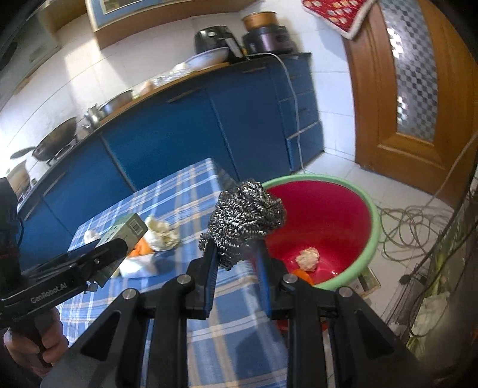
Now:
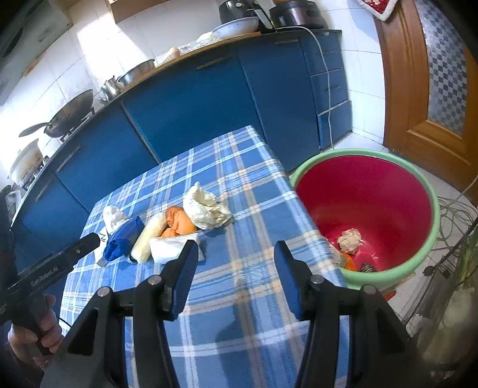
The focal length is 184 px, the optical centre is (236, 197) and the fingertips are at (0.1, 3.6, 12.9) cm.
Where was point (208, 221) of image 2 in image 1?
[160, 245]
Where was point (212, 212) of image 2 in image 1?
[163, 238]
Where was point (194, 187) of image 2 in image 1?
[149, 218]
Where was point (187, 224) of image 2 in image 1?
[146, 247]
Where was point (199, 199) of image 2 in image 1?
[153, 227]
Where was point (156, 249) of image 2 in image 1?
[123, 266]
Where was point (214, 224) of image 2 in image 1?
[165, 247]
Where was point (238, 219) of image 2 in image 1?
[185, 243]
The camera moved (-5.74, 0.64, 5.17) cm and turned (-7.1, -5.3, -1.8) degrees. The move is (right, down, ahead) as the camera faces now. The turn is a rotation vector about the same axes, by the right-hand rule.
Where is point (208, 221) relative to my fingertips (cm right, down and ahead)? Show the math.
Match in image 1: (160, 245)
Lens distortion: too large to triangulate
Estimated depth ≈ 21.1 cm
Right of the camera = (x - centre x) * depth / focal length = (208 - 236) * 21.1 / 184 = -3.2 cm
Down from the camera = (y - centre y) * depth / focal length = (221 - 197) * 21.1 / 184 = 2.8 cm
Offset = (right, down, depth) - fingertips = (-3.2, 2.8, 21.1) - (0.1, 3.6, 12.9) = (-3.3, -0.8, 8.2) cm
Would the fingertips close on that exact spot? no
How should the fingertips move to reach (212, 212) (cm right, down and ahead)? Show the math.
Match in image 1: (163, 238)
Lens distortion: too large to triangulate
Estimated depth ≈ 21.3 cm
Right of the camera = (x - centre x) * depth / focal length = (212 - 236) * 21.3 / 184 = -2.8 cm
Down from the camera = (y - centre y) * depth / focal length = (212 - 197) * 21.3 / 184 = 1.7 cm
Offset = (right, down, depth) - fingertips = (-2.8, 1.7, 21.3) - (0.1, 3.6, 12.9) = (-2.9, -1.9, 8.4) cm
Would the fingertips close on that exact spot? no
